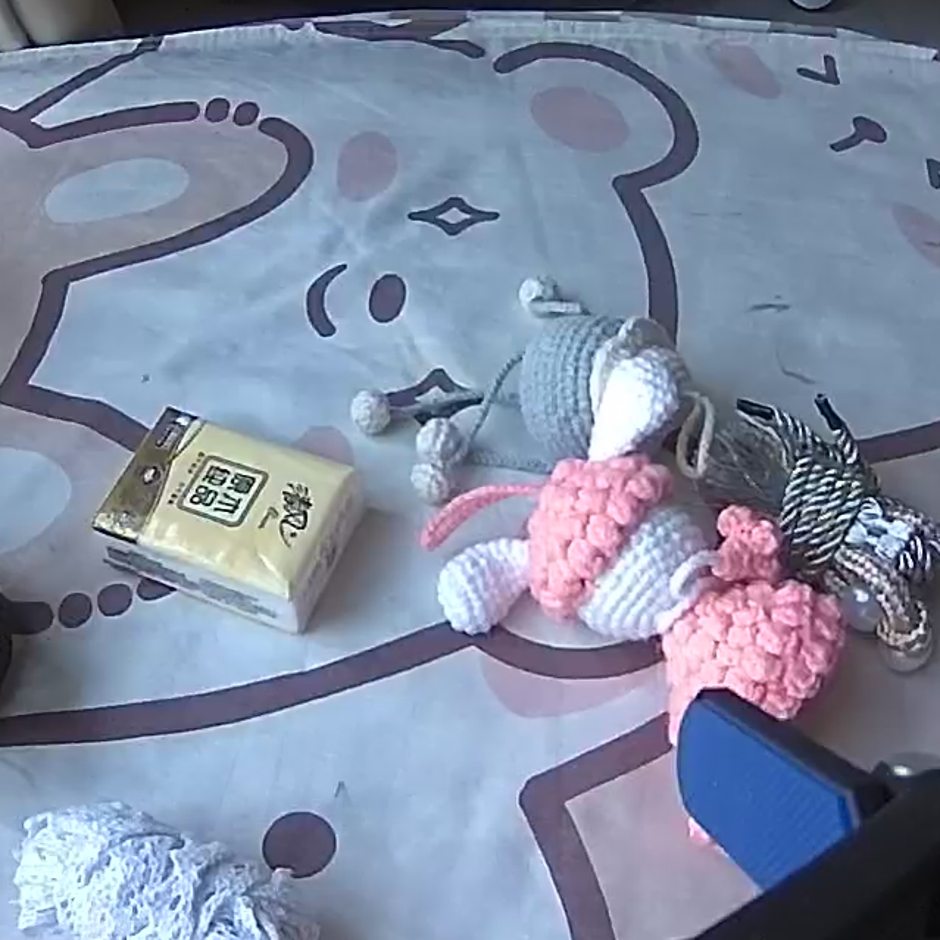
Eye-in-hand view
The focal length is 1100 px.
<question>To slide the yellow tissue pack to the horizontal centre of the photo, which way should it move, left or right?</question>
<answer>right</answer>
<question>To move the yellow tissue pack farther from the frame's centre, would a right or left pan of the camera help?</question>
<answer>right</answer>
